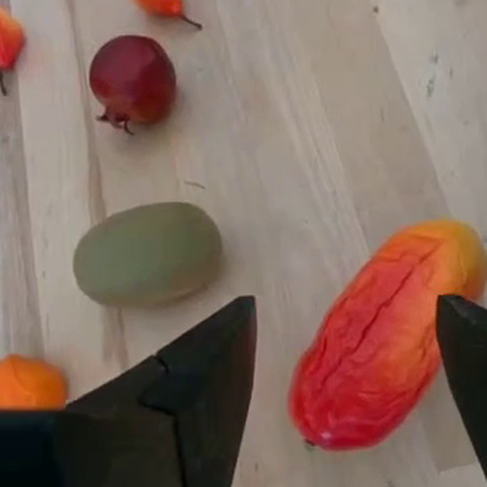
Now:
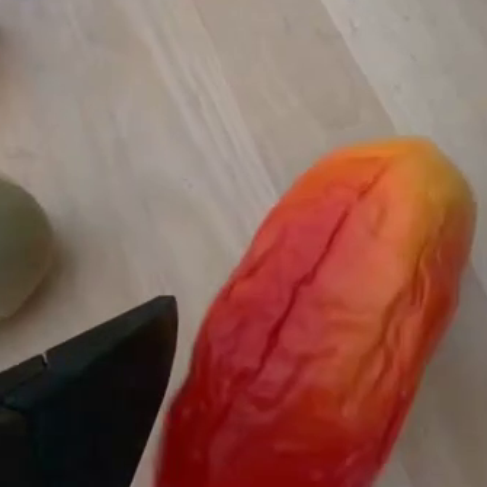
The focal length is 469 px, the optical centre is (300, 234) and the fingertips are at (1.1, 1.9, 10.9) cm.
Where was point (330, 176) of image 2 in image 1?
[405, 247]
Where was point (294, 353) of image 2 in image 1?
[376, 342]
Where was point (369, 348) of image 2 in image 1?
[415, 346]
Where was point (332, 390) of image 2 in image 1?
[393, 363]
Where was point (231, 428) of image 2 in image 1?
[339, 375]
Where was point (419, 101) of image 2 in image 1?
[466, 184]
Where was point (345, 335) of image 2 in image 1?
[404, 337]
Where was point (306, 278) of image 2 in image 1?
[385, 303]
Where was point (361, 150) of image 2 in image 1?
[424, 230]
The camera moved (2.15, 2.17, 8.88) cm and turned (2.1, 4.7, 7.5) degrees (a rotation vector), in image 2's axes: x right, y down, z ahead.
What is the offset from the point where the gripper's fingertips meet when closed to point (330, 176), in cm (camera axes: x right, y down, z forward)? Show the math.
Same point in image 1: (405, 247)
Lens distortion: small
Corrected for the turn = (405, 247) rotated by (-2.1, -4.7, -7.5) degrees = (367, 253)
Shift in y = 253 − 176 = 77 px
Pixels from centre = 253 − 234 = 19 px
Depth = (focal length × move down − pixels from centre × move ahead) / shift = (469 × 2.17 − 19 × 8.88) / 77 = (1017.73 − 168.72) / 77 = 849.01 / 77 = 11.0 cm
Right of the camera = (x − centre x) × depth / focal length = (330 − 300) × 11.0 / 469 = 0.7 cm
Down from the camera = (y − centre y) × depth / focal length = (176 − 234) × 11.0 / 469 = -1.4 cm
Offset = (right, down, depth) − fingertips = (0.7, -1.4, 11.0) − (1.1, 1.9, 10.9) = (-0.4, -3.3, 0.1) cm
If I closed now, would that point be between the fingertips? no
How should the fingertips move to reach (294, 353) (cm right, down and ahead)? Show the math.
Same point in image 1: (376, 342)
Lens distortion: small
Corrected for the turn = (376, 342) rotated by (-2.1, -4.7, -7.5) degrees = (352, 351)
Shift in x = 352 − 294 = 58 px
Pixels from centre = 352 − 300 = 52 px
Depth = (focal length × move right − pixels from centre × move ahead) / shift = (469 × 2.15 − 52 × 8.88) / 58 = (1008.35 − 461.76) / 58 = 546.59 / 58 = 9.4 cm
Right of the camera = (x − centre x) × depth / focal length = (294 − 300) × 9.4 / 469 = -0.1 cm
Down from the camera = (y − centre y) × depth / focal length = (353 − 234) × 9.4 / 469 = 2.4 cm
Offset = (right, down, depth) − fingertips = (-0.1, 2.4, 9.4) − (1.1, 1.9, 10.9) = (-1.2, 0.5, -1.5) cm
If I closed now, would that point be between the fingertips? yes
